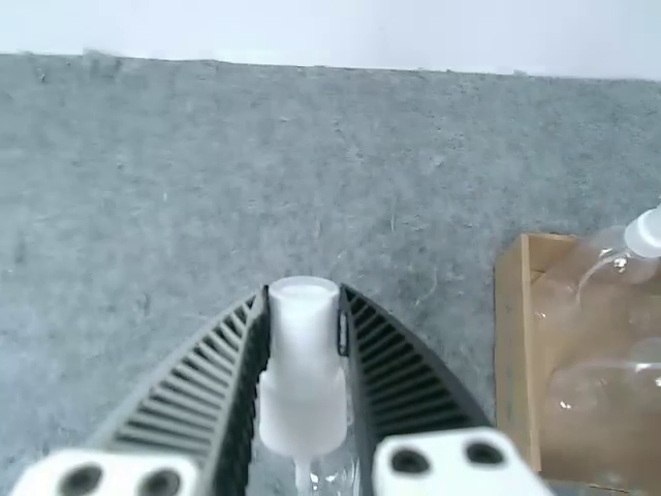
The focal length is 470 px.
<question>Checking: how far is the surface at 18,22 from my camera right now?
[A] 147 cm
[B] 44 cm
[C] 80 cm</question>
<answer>B</answer>
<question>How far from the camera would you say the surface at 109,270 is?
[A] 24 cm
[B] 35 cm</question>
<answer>B</answer>
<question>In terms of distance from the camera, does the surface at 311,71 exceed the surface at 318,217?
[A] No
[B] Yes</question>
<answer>B</answer>
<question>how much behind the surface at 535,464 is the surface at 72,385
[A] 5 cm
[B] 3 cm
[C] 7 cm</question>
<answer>A</answer>
